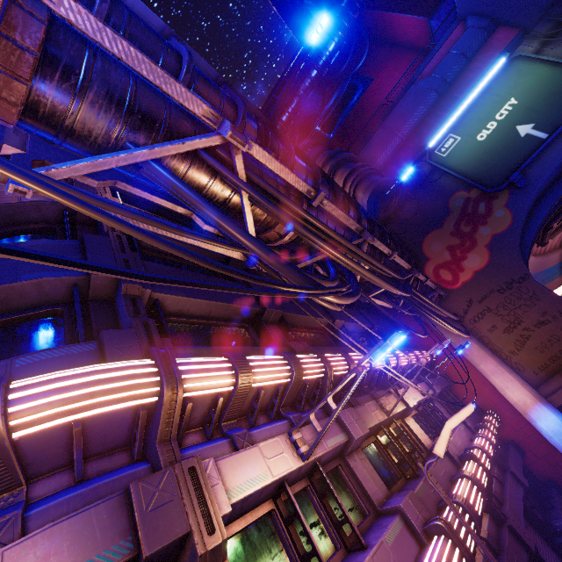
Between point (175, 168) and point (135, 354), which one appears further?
point (135, 354)

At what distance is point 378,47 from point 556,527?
161ft

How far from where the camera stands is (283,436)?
19.1ft

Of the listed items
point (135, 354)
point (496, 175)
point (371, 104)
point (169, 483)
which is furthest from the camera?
point (371, 104)

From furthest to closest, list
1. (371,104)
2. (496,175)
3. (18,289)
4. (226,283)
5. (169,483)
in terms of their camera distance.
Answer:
(371,104) → (496,175) → (226,283) → (18,289) → (169,483)

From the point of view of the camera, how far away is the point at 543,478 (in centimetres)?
1549

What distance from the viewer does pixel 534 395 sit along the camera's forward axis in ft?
41.0

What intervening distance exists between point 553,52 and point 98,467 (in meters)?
28.3

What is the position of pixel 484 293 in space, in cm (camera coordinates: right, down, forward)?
(1229, 77, 1698)

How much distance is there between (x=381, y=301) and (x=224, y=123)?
10.5 meters

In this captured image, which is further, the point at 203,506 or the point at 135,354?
the point at 135,354

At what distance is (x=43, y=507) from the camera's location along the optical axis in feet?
11.0

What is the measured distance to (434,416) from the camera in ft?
43.8

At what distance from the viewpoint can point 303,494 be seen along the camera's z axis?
591 cm

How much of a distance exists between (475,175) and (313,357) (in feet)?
57.2

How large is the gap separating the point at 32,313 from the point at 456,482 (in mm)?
11755

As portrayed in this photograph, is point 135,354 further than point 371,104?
No

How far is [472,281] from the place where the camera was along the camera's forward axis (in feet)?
57.3

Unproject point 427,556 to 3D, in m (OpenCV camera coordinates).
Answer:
(2.76, 5.19, 5.30)

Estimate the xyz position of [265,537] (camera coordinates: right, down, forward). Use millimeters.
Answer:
(-263, 4388, 4801)

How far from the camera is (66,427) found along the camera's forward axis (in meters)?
3.62

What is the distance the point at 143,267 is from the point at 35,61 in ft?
15.7

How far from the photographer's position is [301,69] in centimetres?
3731
